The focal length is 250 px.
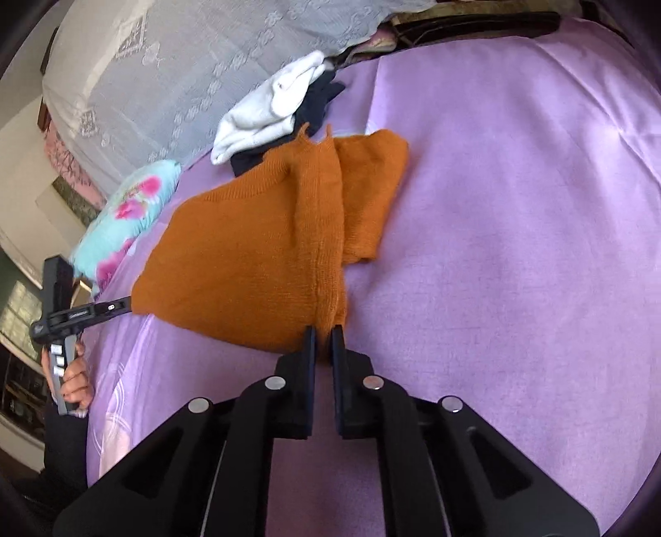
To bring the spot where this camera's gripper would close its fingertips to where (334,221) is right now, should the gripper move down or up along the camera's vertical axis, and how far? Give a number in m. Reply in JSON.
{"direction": "up", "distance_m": 0.064}

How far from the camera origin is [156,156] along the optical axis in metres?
0.72

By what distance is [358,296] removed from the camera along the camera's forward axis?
13.2cm

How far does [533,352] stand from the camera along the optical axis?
0.232ft

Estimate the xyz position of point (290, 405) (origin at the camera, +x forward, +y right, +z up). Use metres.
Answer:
(0.072, -0.012, -0.043)

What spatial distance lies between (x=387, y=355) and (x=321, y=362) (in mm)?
32

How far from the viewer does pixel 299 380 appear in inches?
3.28

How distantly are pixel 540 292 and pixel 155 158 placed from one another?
106.6 centimetres

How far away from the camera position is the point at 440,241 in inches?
4.84

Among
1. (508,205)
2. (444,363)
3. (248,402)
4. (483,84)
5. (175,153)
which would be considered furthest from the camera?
(175,153)

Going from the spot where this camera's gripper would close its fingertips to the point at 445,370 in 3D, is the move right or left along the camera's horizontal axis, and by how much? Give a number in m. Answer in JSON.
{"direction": "right", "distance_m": 0.046}

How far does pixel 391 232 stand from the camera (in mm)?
144

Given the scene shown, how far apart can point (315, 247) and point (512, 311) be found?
10.5cm

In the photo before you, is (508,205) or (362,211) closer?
(508,205)

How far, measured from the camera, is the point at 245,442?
0.05 meters

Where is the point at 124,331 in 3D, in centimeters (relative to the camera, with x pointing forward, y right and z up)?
(27.5, -29.7, -9.1)

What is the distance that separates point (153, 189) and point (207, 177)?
0.849ft

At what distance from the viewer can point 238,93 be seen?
0.56 m

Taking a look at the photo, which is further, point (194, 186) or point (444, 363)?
point (194, 186)

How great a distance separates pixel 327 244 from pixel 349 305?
0.04 metres

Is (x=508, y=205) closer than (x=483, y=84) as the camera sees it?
Yes

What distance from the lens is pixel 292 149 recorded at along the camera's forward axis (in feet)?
0.67

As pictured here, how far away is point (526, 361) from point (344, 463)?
84 mm

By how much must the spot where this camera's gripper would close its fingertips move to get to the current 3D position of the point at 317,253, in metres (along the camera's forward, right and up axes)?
(0.009, -0.006, 0.045)

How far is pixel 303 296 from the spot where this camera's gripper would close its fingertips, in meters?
0.03

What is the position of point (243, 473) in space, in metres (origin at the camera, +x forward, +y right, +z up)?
(0.041, -0.019, -0.046)

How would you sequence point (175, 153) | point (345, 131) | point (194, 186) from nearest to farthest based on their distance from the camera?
1. point (345, 131)
2. point (194, 186)
3. point (175, 153)
